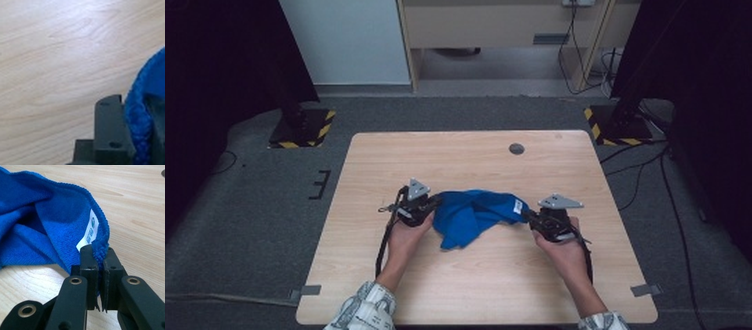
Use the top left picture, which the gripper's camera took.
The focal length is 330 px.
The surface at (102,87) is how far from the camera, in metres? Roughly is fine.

0.20m

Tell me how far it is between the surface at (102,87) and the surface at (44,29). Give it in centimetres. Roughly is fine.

7cm

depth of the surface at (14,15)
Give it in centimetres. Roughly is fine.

25cm

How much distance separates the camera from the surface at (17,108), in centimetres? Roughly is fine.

19cm

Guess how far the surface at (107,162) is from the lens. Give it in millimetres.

78mm

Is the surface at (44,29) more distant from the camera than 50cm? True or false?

false

